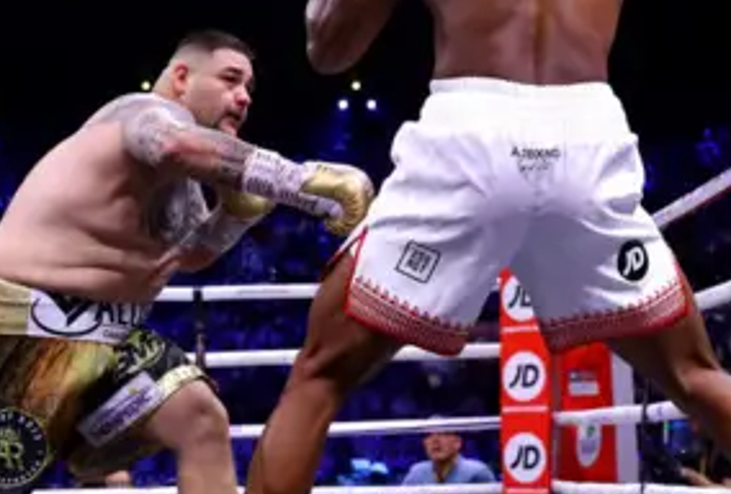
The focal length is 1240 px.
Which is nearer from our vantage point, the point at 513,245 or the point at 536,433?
the point at 513,245

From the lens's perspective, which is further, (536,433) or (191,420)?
(536,433)

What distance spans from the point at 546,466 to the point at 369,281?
2623 mm

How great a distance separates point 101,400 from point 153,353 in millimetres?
118

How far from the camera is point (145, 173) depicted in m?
2.14

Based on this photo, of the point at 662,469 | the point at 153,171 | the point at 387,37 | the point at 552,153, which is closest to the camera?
the point at 552,153

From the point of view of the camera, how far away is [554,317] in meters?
1.73

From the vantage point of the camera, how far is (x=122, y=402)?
2.14 m

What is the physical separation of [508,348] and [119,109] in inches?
89.7

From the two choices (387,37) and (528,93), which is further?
(387,37)

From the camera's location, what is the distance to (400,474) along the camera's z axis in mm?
10394

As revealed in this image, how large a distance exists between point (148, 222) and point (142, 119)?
22cm

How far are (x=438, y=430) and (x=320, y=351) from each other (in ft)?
8.98

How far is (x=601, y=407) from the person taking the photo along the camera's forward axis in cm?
401

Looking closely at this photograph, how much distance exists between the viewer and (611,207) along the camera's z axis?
1.64 m

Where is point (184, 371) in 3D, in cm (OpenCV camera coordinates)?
(-32, 22, 218)

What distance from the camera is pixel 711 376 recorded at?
175 cm

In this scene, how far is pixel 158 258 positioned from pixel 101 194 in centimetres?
16

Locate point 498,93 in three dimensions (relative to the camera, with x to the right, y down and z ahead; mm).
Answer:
(175, -202, 1633)

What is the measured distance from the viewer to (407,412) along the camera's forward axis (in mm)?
11353

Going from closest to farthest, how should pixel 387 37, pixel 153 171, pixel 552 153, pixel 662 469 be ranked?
pixel 552 153 → pixel 153 171 → pixel 662 469 → pixel 387 37

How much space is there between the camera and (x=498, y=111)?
5.31 ft

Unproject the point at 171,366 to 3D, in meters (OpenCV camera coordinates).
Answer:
(-0.34, 0.21, 2.18)
